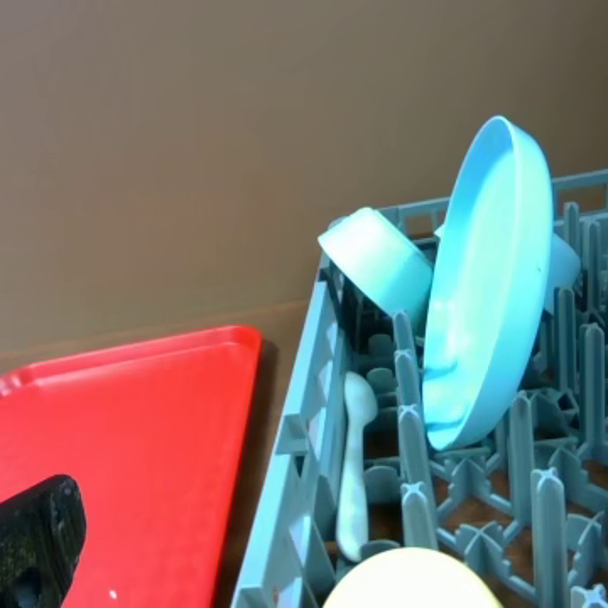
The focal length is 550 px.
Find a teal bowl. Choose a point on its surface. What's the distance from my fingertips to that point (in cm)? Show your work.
Where the fingertips would meet: at (343, 503), depth: about 9.5 cm
Teal bowl: at (375, 262), depth: about 39.6 cm
Forward = object depth - fingertip depth = 39.6 - 9.5 = 30.1 cm
Right of the fingertips: about 2.3 cm
Down from the fingertips: about -6.4 cm
Distance = sqrt(forward^2 + right^2 + down^2) = sqrt(30.1^2 + 2.3^2 + (-6.4)^2) = 30.9 cm
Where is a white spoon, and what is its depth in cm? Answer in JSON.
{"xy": [353, 456], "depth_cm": 33.0}
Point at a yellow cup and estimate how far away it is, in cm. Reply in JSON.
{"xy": [399, 580], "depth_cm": 19.1}
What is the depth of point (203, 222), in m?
0.605
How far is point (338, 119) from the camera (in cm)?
55.5
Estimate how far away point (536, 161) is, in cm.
24.6
